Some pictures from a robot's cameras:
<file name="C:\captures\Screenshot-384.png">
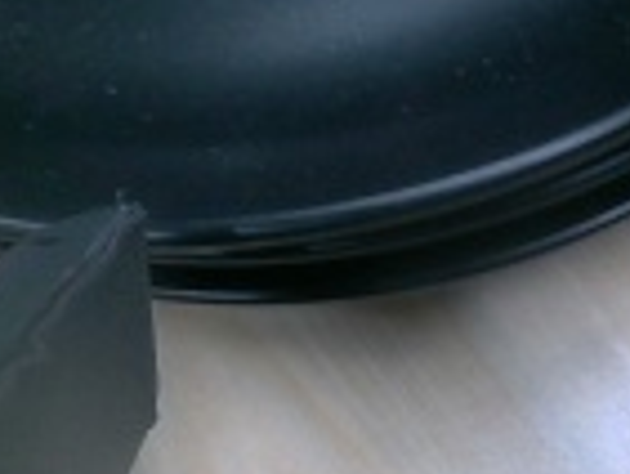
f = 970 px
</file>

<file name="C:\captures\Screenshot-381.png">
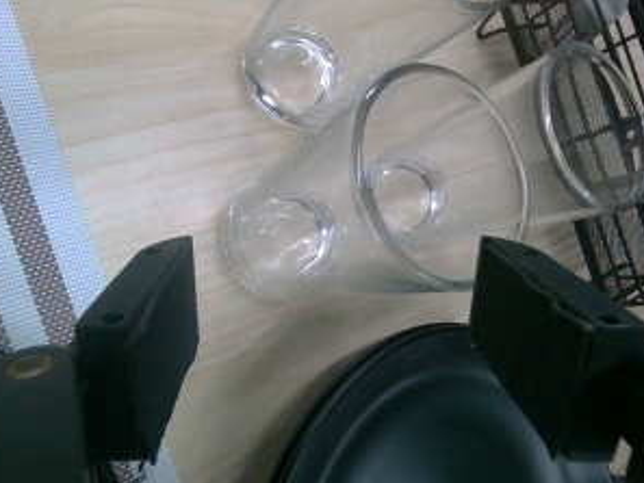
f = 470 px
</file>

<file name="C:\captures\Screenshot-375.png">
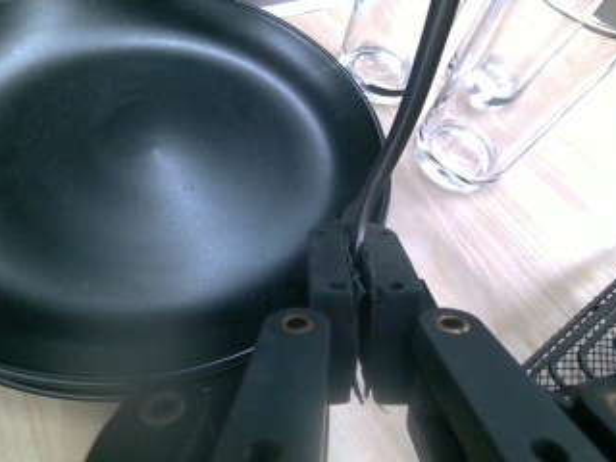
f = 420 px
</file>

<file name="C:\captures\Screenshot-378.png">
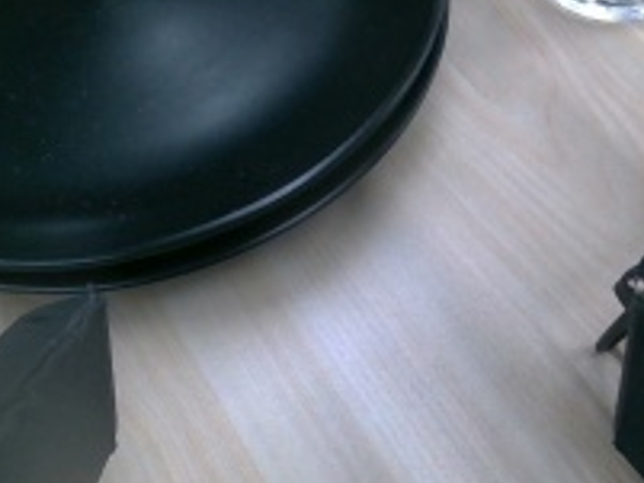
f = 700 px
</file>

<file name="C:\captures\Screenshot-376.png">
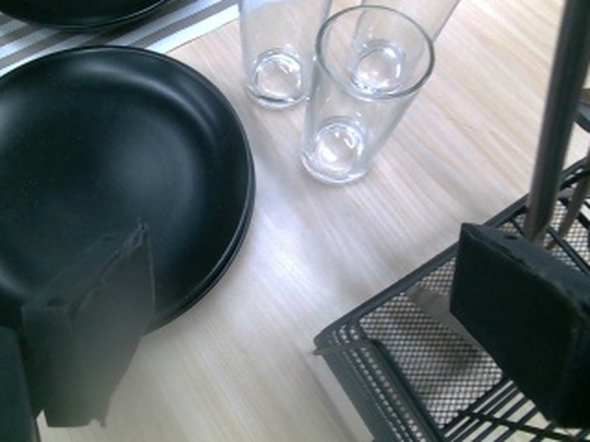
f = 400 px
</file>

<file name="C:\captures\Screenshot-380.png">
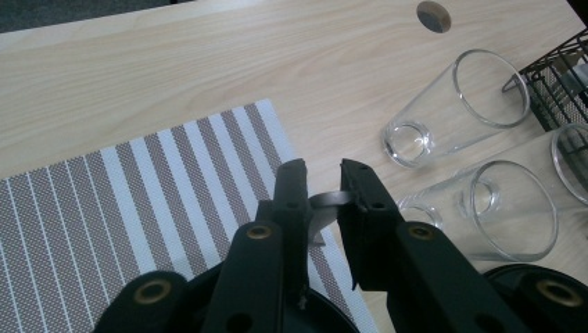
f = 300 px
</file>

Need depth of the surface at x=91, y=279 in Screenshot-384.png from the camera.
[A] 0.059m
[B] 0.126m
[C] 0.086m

[C] 0.086m

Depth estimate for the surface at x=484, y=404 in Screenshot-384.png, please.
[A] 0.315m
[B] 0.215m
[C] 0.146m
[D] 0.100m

[C] 0.146m

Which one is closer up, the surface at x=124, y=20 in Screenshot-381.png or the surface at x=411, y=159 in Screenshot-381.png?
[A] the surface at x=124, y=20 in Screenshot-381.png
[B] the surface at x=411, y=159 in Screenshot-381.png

[B] the surface at x=411, y=159 in Screenshot-381.png

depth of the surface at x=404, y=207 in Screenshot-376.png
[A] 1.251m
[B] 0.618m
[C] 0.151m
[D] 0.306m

[D] 0.306m

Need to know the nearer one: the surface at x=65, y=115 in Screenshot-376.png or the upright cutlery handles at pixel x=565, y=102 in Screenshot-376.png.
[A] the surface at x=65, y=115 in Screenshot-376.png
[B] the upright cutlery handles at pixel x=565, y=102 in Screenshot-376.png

[B] the upright cutlery handles at pixel x=565, y=102 in Screenshot-376.png

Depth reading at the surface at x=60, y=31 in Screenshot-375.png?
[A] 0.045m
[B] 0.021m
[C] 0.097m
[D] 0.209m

[D] 0.209m

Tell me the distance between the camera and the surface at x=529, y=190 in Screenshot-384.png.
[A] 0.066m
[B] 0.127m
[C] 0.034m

[B] 0.127m

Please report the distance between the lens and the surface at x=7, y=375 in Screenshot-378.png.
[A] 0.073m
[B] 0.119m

[A] 0.073m

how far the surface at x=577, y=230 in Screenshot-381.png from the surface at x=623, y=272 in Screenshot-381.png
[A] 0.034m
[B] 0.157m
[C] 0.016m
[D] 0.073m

[D] 0.073m

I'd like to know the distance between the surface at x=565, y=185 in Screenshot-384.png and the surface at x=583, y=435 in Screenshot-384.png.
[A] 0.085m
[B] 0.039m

[B] 0.039m

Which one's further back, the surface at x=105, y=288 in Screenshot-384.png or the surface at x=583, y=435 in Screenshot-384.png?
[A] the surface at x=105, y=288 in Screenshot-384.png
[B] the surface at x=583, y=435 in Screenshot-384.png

[B] the surface at x=583, y=435 in Screenshot-384.png

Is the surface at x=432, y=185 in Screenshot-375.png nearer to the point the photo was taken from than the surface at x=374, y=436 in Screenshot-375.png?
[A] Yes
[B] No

[B] No

